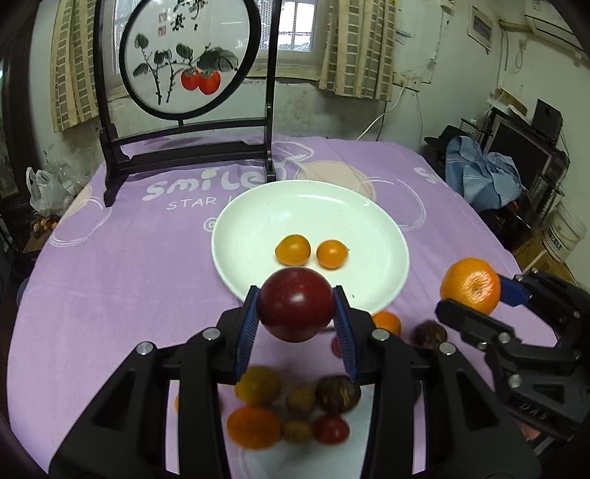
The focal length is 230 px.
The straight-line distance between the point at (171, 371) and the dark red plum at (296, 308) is 58 mm.
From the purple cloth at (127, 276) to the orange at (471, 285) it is 351 mm.
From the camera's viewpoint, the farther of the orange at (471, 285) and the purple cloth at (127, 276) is the purple cloth.
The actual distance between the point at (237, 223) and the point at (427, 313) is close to 282 mm.
